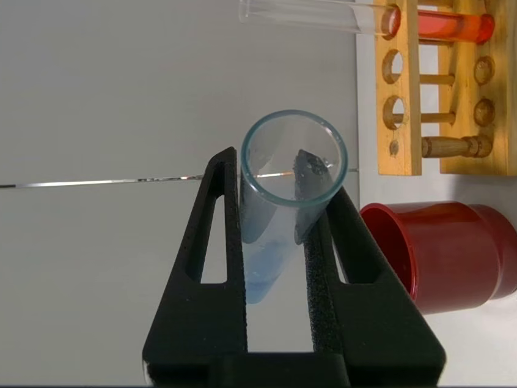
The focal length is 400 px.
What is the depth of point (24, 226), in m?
0.418
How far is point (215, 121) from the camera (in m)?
0.450
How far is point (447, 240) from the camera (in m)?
0.258
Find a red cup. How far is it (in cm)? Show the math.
Position in the image: (449, 243)
Endpoints: (441, 202), (444, 310)
Size in pixels = √((444 − 441)² + (310 − 202)²) = 108 px
True size ≈ 7.5 cm
Distance from the camera = focal length × true size ÷ size in pixels = 400 × 7.5 ÷ 108 = 27.8 cm
